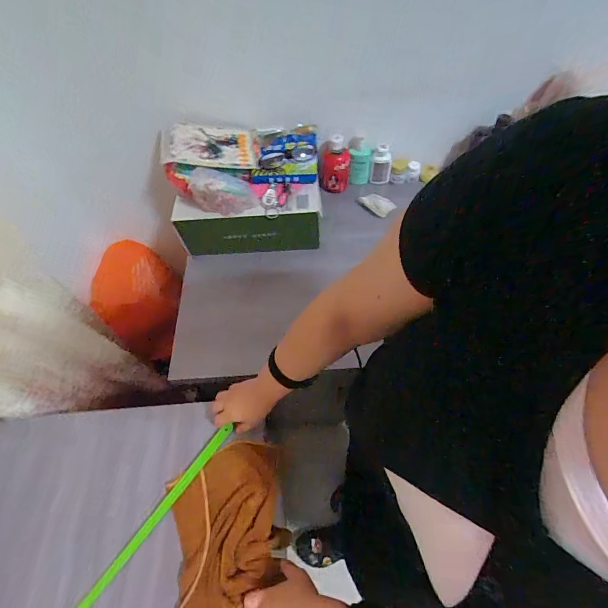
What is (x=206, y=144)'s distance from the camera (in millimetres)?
764

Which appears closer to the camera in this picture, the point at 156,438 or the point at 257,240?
the point at 156,438

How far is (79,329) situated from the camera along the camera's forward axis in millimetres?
696

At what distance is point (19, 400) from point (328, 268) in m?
0.651

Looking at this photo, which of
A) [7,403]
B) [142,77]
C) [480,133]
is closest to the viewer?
[7,403]

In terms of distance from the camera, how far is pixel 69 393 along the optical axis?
0.790 m

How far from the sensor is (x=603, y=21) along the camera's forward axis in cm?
65.5

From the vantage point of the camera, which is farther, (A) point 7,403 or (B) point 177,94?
(B) point 177,94

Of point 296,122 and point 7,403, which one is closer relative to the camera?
point 7,403

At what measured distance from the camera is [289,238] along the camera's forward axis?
0.814 m

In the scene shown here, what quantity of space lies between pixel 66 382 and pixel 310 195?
69.0cm

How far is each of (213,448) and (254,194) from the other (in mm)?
499

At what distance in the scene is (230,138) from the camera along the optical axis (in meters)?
0.793

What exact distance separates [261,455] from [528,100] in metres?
0.942

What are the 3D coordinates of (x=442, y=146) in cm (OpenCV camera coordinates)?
(35.3, -40.1, 89.8)

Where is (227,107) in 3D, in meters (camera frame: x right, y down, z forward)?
(-0.170, -0.437, 0.781)

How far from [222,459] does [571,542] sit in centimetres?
52.4

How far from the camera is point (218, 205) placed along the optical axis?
734 mm

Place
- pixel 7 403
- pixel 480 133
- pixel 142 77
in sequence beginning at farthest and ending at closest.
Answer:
pixel 480 133 > pixel 142 77 > pixel 7 403

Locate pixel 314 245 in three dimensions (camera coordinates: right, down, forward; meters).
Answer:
(0.025, -0.140, 0.847)

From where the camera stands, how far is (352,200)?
90.9 cm

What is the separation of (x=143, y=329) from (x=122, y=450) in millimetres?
445

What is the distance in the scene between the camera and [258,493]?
570 mm
